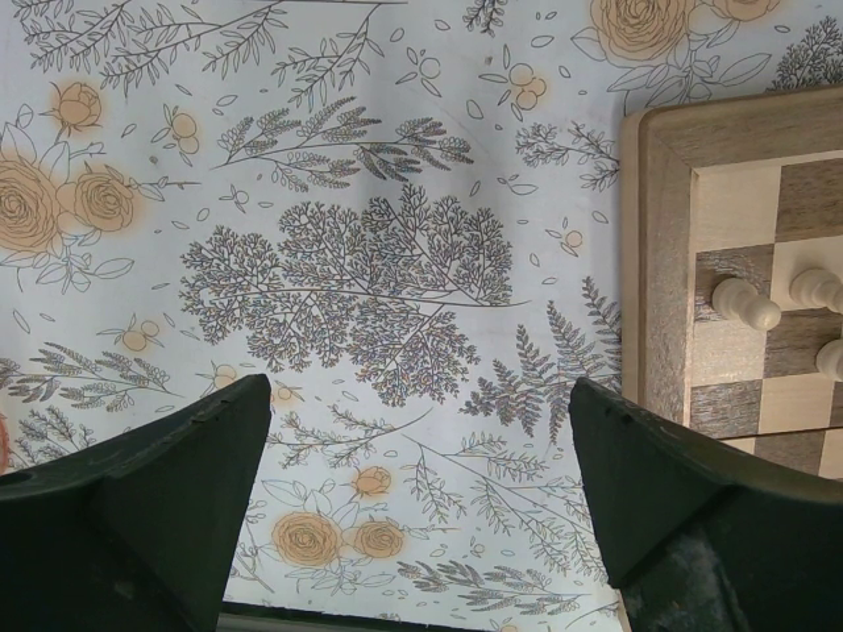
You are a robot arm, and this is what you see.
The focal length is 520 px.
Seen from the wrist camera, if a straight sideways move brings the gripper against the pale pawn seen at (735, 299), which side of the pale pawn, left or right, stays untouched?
Right.
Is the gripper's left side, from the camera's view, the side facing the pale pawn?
No.
